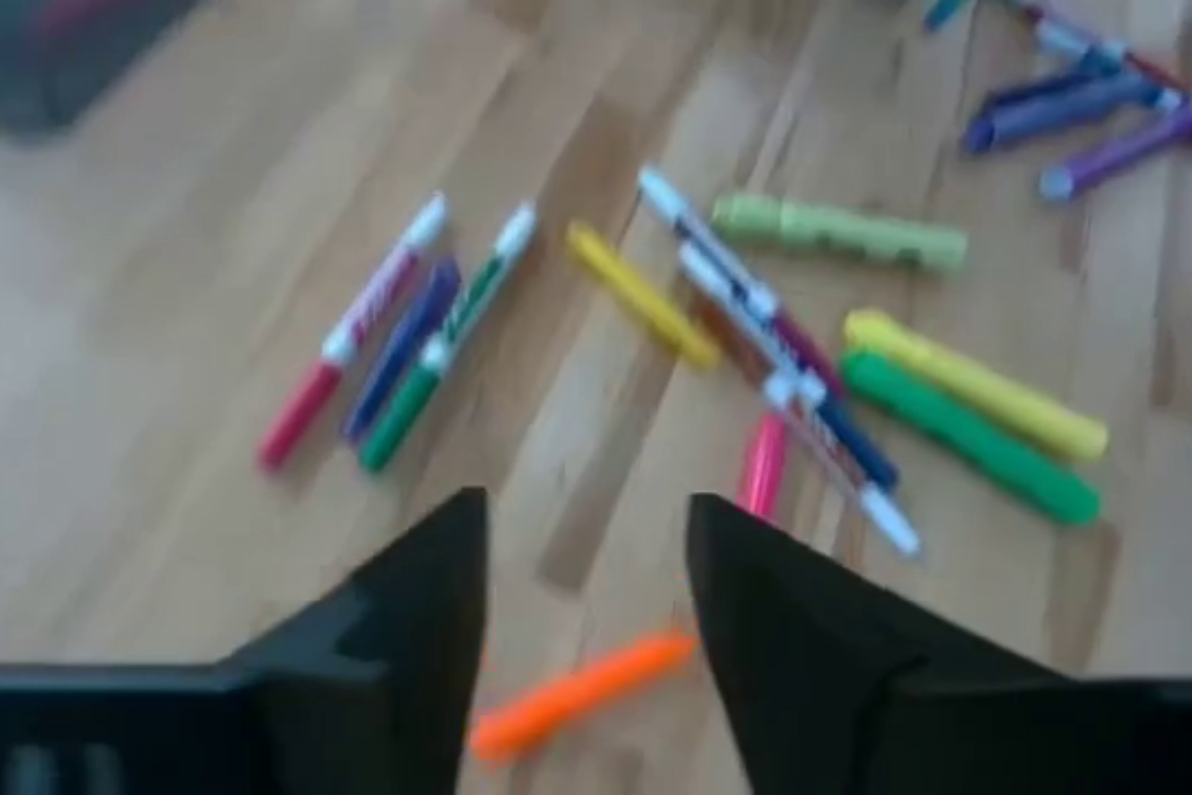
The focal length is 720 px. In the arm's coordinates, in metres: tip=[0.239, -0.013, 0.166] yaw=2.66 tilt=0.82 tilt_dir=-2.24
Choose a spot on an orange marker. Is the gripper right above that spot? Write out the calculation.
Orange marker: at (577, 687)
Going straight down, the gripper lands at: (479, 655)
Error right in the image ≈ 0.034 m
Error up in the image ≈ -0.011 m
Image right, in the arm's axes = (cos(yaw), sin(yaw)) = (cos(2.66), sin(2.66)) = (-0.886, 0.463)
Image up, in the arm's axes = (-sin(yaw), cos(yaw)) = (-0.463, -0.886)
Move = error right · image right + error up · image up = 0.034 · (-0.886, 0.463) + (-0.011) · (-0.463, -0.886) = (-0.025, 0.025) m
Target = tip + move = (0.239, -0.013) + (-0.025, 0.025) = (0.214, 0.012) m
Distance to move = √((-0.025)² + 0.025²) = 0.035 m
Lined up (within 0.02 m)? 0.035 ≥ 0.02, so no
